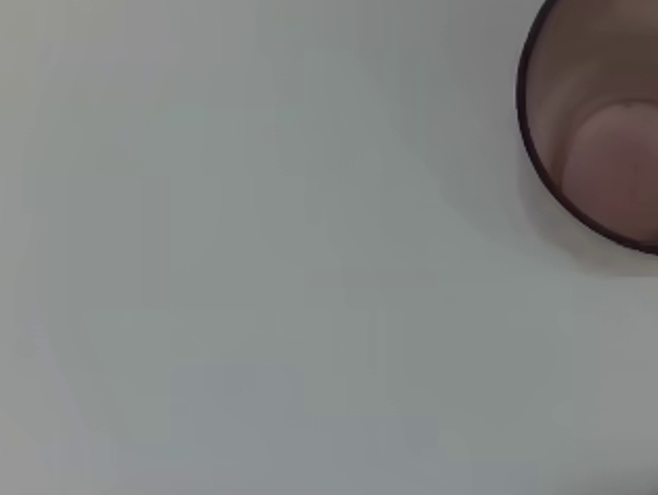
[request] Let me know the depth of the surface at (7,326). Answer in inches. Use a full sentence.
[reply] From the viewpoint of this photo, the surface at (7,326) is 14.9 in away.
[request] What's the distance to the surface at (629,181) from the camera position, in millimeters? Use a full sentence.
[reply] In camera coordinates, the surface at (629,181) has a depth of 363 mm.
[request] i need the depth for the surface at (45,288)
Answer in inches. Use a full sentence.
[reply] The distance from the camera to the surface at (45,288) is 14.9 in.
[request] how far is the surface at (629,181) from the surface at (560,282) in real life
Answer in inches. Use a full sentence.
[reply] The distance from the surface at (560,282) to the surface at (629,181) is 1.4 in.
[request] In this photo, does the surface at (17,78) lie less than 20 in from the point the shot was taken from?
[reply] Yes.
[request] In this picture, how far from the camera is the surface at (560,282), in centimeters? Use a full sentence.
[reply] The surface at (560,282) has a depth from the camera of 36.2 cm.
